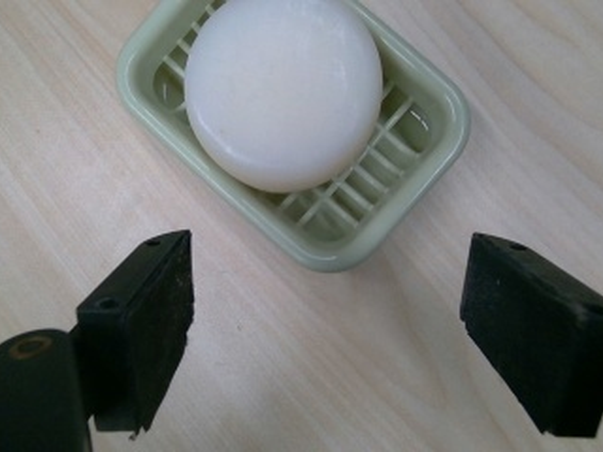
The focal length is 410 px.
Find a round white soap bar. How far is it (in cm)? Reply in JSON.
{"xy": [283, 72], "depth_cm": 12.9}
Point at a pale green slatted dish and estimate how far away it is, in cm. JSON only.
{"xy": [328, 223], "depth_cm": 17.2}
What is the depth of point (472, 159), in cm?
17.0
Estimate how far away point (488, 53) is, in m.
0.17
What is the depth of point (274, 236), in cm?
15.0
